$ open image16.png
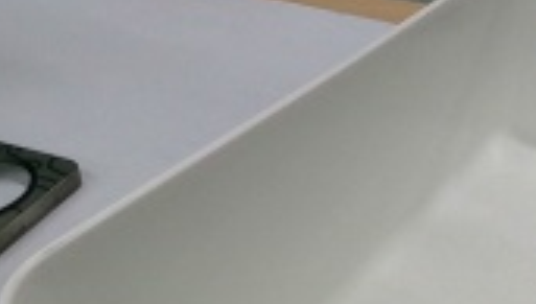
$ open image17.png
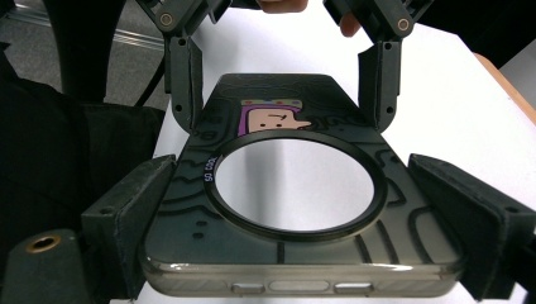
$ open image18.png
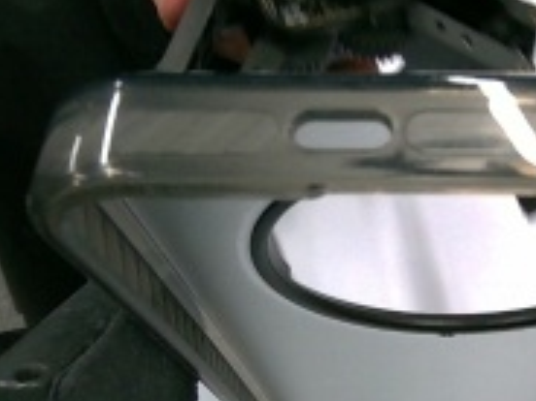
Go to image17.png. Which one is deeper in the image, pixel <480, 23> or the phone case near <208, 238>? pixel <480, 23>
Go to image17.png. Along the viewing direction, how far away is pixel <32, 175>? 191 mm
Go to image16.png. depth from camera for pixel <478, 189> 312 mm
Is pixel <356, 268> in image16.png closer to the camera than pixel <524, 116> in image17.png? yep
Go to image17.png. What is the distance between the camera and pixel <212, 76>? 262 mm
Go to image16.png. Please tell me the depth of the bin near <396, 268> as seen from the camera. 270 mm
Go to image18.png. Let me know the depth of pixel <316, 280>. 317 mm
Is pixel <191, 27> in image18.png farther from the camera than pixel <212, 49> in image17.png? nope
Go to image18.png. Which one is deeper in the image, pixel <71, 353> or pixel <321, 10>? pixel <321, 10>
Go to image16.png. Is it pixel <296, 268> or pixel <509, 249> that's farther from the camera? pixel <509, 249>
